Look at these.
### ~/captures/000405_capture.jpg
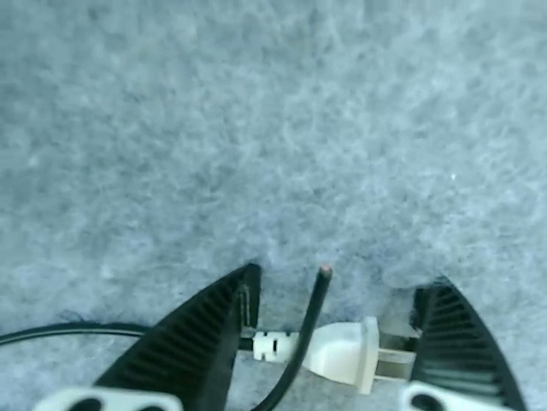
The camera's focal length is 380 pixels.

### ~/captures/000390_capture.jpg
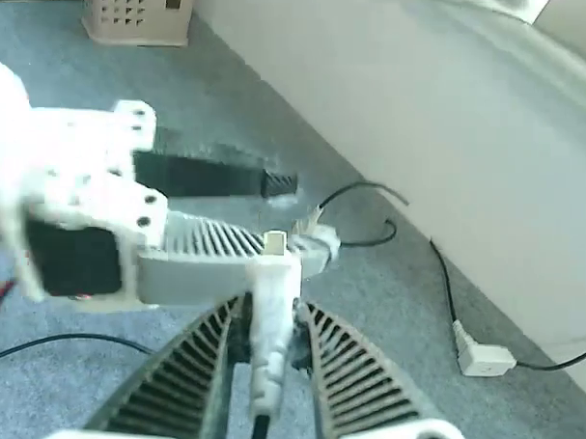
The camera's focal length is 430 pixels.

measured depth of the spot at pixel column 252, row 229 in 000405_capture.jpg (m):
0.110
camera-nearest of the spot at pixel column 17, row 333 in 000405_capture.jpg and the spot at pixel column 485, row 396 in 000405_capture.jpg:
spot at pixel column 485, row 396 in 000405_capture.jpg
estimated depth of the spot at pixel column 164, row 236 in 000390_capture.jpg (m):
0.148
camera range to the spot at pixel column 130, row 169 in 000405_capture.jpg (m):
0.103
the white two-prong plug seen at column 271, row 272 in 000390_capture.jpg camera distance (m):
0.121
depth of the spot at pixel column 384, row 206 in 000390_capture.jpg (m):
0.584
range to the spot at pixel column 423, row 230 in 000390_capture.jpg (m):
0.587
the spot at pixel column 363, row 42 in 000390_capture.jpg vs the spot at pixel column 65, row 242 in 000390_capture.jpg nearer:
spot at pixel column 65, row 242 in 000390_capture.jpg
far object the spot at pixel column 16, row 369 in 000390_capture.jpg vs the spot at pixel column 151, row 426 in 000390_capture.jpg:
spot at pixel column 16, row 369 in 000390_capture.jpg
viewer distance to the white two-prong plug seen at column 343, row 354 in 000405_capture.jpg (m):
0.119
